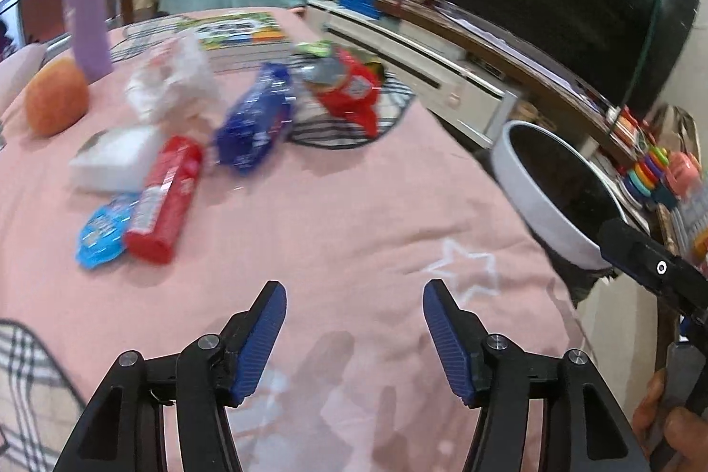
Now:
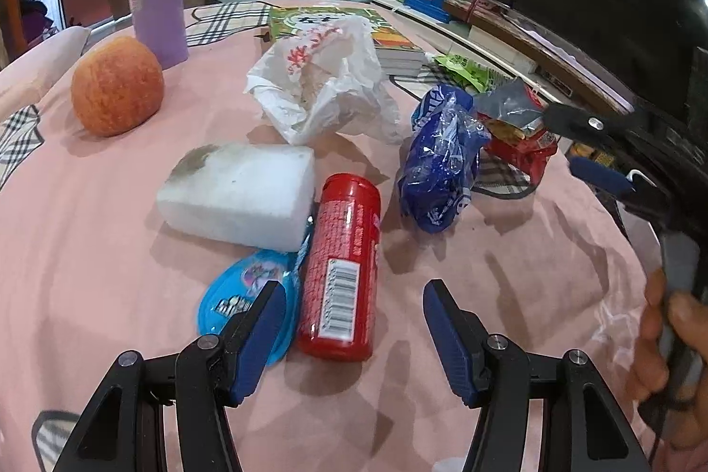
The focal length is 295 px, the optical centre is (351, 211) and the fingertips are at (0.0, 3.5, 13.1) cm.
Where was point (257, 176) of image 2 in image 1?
[122, 144]
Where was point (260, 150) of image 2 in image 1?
[129, 129]
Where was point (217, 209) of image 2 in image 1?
[95, 166]
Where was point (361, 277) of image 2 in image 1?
[168, 197]
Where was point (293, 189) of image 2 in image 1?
[137, 148]
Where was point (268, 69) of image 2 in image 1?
[142, 74]
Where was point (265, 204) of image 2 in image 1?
[120, 159]
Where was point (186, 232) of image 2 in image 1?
[85, 189]
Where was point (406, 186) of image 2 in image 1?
[216, 139]
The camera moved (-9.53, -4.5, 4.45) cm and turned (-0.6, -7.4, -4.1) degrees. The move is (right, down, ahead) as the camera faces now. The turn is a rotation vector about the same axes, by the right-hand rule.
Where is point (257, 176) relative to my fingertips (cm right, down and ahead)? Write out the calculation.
Match in image 1: (122, 144)
Lens distortion: too large to triangulate
Depth ≈ 13.5 cm
Right of the camera ≈ -4.5 cm
Down from the camera ≈ -1.7 cm
Offset = (right, down, depth) − fingertips = (-4.5, -1.7, 13.5) − (0.0, 3.5, 13.1) = (-4.5, -5.2, 0.4) cm
Would the fingertips close on that exact spot? no
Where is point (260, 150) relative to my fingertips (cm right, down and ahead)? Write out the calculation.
Match in image 1: (129, 129)
Lens distortion: too large to triangulate
Depth ≈ 14.6 cm
Right of the camera ≈ -4.7 cm
Down from the camera ≈ -3.2 cm
Offset = (right, down, depth) − fingertips = (-4.7, -3.2, 14.6) − (0.0, 3.5, 13.1) = (-4.7, -6.7, 1.5) cm
Would the fingertips close on that exact spot? no
